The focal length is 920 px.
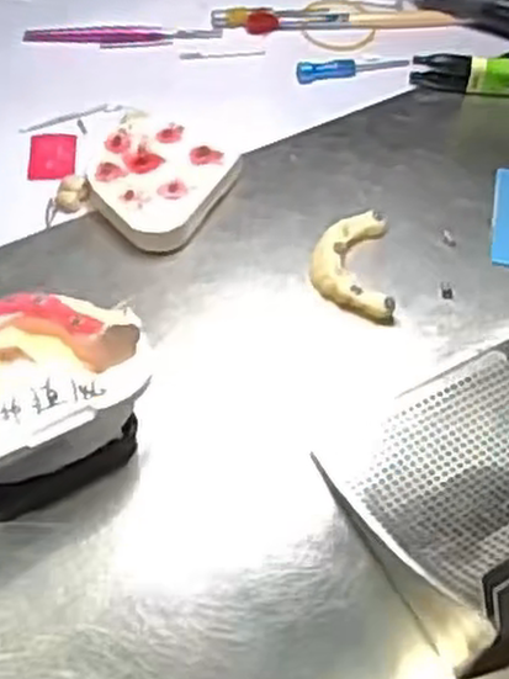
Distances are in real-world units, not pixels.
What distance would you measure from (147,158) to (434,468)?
185 millimetres

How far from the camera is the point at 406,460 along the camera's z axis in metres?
0.345

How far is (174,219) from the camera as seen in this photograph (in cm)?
39.5

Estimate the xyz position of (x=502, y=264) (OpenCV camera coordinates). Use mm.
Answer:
(110, -33, 403)

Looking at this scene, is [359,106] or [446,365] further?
[359,106]

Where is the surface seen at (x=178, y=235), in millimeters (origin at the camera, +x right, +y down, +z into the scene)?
(-32, -44, 397)

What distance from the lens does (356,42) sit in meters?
0.480

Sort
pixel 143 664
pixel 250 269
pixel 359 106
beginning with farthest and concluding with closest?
pixel 359 106 > pixel 250 269 > pixel 143 664

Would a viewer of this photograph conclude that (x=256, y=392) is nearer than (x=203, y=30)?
Yes

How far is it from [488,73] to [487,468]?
21.7cm

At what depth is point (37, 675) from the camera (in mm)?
309

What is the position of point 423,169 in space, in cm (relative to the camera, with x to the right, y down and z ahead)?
(8.0, -8.1, 43.2)

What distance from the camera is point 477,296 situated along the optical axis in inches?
15.55

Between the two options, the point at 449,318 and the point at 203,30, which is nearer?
the point at 449,318

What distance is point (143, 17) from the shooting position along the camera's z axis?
19.04 inches

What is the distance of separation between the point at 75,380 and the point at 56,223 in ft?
0.380

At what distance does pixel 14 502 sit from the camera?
33.7cm

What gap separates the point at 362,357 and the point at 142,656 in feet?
0.469

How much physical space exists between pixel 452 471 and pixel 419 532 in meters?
0.033

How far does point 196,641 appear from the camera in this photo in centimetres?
31.6

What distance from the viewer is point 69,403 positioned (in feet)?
1.032

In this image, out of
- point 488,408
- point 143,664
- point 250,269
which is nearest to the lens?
point 143,664

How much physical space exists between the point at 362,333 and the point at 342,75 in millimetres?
155
